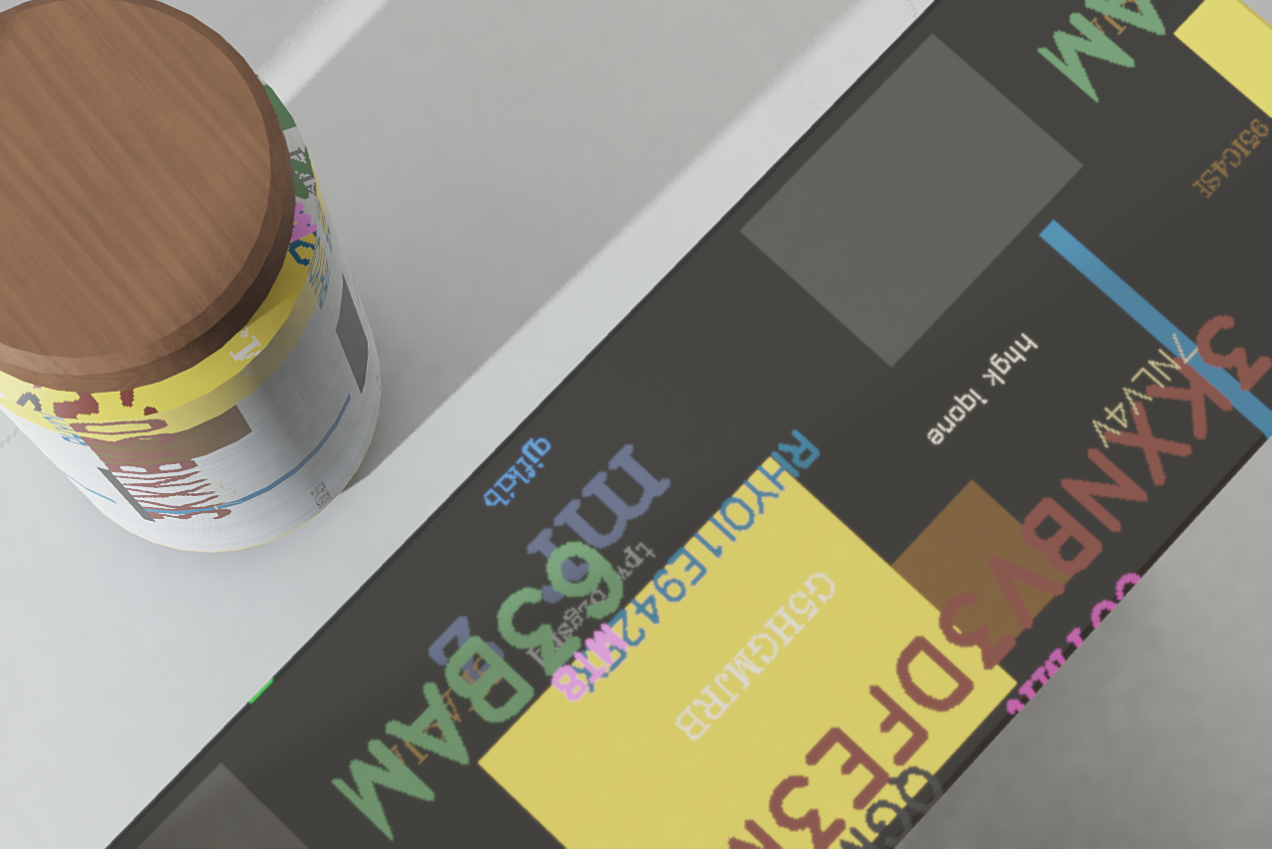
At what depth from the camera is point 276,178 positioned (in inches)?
15.29

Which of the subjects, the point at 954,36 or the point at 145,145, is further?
the point at 145,145

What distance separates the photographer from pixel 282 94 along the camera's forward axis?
53.3 centimetres

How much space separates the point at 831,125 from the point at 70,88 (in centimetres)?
13.3

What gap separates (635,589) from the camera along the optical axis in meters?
0.30

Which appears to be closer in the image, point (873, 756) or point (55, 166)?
point (873, 756)

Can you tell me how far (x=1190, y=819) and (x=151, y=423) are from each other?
0.21m

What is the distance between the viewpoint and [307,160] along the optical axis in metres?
0.41

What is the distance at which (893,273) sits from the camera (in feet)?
1.00

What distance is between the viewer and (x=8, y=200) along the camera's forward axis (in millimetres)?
387

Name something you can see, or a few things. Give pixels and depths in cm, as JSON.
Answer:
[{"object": "jar", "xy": [172, 279], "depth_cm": 38.4}]

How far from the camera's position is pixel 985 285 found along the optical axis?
0.997 feet

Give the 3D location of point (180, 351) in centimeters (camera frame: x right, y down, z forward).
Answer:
(-6.4, -1.0, 38.5)

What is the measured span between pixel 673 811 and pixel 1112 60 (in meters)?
0.10

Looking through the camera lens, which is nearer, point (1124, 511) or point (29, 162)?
point (1124, 511)

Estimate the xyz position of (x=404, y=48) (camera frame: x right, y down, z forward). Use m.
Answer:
(-0.045, -0.074, 0.535)

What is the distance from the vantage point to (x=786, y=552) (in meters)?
0.30

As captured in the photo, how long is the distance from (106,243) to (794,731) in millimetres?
143
